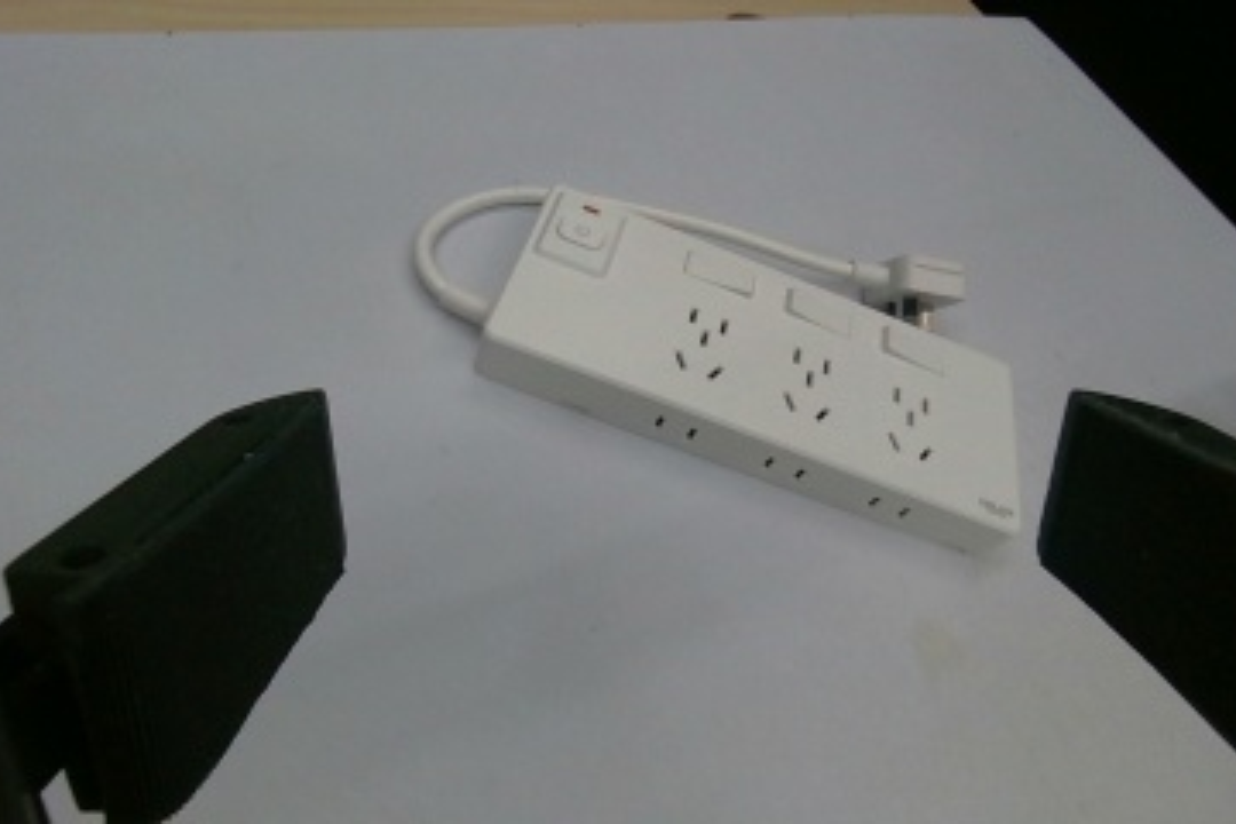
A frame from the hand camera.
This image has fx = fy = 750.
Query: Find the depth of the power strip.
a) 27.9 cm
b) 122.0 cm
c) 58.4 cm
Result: a
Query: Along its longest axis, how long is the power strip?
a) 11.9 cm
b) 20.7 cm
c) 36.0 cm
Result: b
